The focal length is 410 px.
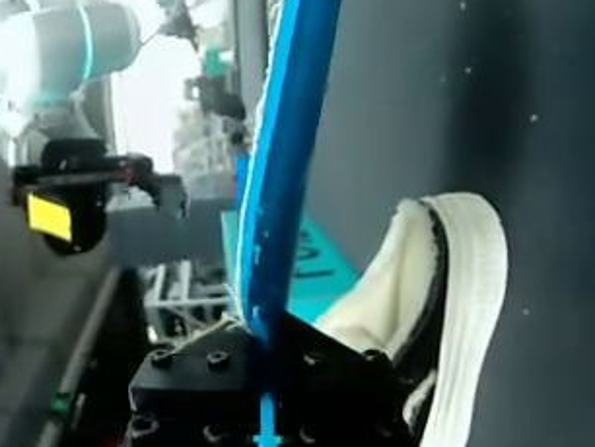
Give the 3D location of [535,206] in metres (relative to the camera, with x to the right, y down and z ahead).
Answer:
(0.126, -0.005, 0.191)

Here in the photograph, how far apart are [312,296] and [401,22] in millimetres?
302

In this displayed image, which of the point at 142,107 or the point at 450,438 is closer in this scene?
the point at 450,438

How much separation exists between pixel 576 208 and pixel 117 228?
6.649ft

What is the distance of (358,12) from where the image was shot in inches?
15.51

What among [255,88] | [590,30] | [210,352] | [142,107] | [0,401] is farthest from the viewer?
[142,107]

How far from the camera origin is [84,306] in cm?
392.7

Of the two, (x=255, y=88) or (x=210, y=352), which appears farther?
(x=255, y=88)

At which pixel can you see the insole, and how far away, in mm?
(302, 43), 69 mm

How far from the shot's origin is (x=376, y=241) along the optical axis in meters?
0.432

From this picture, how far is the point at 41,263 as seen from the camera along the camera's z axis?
3.835 m

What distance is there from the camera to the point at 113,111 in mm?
4623

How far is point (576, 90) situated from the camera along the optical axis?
0.149 meters

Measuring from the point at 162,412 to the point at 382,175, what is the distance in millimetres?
350

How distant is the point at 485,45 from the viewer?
20.9cm

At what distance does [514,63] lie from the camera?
7.37 inches

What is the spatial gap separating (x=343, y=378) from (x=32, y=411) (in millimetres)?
3539

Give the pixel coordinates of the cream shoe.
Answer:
[438,298]

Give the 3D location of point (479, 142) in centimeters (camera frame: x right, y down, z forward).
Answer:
(11.4, -4.7, 23.5)
